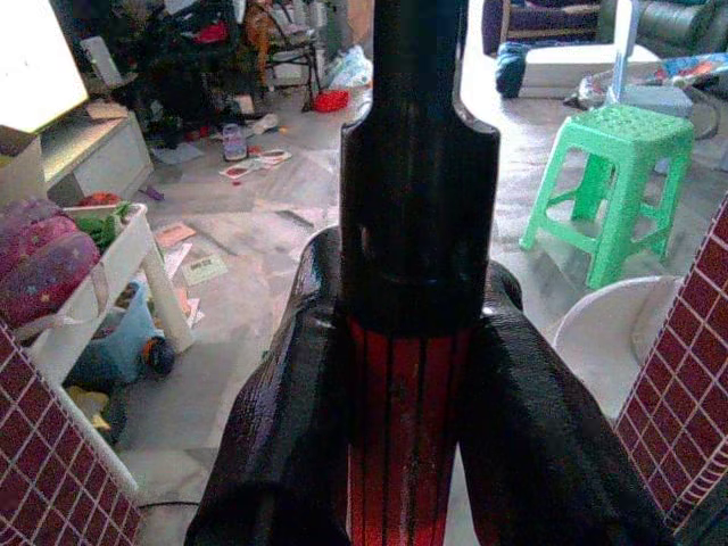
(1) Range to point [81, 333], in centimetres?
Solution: It's 77.5 cm away.
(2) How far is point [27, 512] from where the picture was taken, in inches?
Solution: 22.8 in or so.
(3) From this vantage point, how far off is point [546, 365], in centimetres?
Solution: I'd say 6.5 cm.
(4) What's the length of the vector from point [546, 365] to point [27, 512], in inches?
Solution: ~29.1 in
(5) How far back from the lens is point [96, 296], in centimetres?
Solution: 81.1 cm.
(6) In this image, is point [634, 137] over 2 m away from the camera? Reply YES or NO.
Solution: NO
